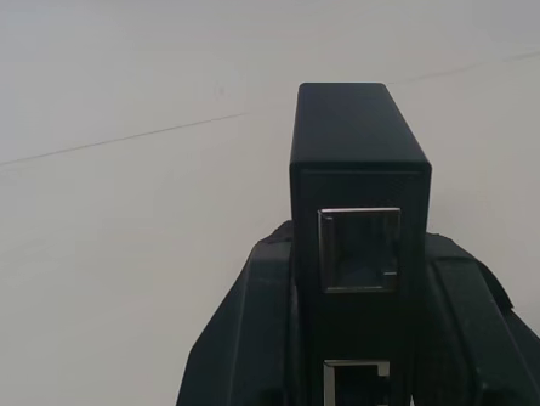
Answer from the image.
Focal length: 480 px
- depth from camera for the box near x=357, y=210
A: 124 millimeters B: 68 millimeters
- B: 68 millimeters
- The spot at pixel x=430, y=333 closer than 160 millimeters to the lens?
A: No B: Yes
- B: Yes
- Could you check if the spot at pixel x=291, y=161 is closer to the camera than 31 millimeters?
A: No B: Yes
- A: No
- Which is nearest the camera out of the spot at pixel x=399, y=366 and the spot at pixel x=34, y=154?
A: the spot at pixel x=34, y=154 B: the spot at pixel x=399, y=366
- B: the spot at pixel x=399, y=366
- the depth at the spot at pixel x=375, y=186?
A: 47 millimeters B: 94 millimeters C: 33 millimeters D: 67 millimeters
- D: 67 millimeters
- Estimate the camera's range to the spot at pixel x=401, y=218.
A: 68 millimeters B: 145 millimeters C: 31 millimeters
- A: 68 millimeters
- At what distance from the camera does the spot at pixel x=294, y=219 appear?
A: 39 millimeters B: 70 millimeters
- B: 70 millimeters
